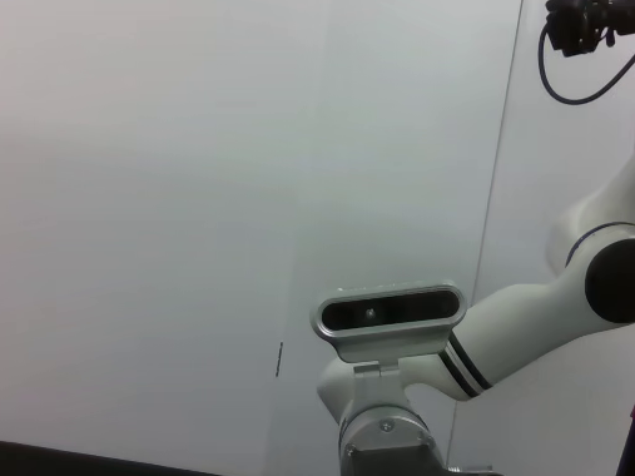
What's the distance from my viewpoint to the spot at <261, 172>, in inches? ~36.1 inches
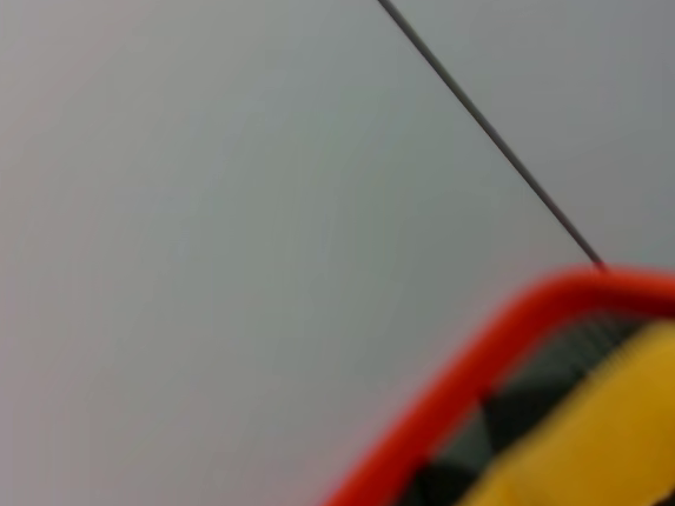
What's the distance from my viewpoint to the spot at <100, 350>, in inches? ~14.3 inches
